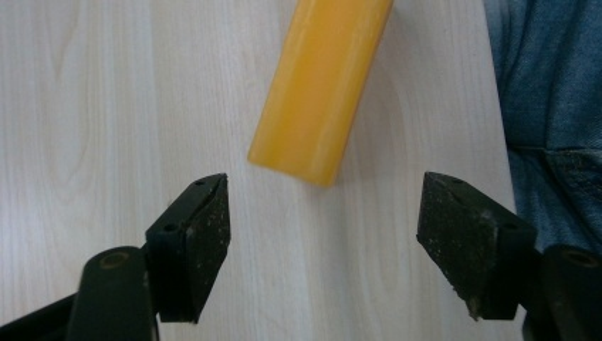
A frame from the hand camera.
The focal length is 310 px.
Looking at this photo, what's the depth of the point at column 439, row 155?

Roughly 16.4 centimeters.

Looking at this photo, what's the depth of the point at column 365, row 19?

Roughly 11.5 centimeters.

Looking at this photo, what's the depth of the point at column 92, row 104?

Roughly 19.9 centimeters.

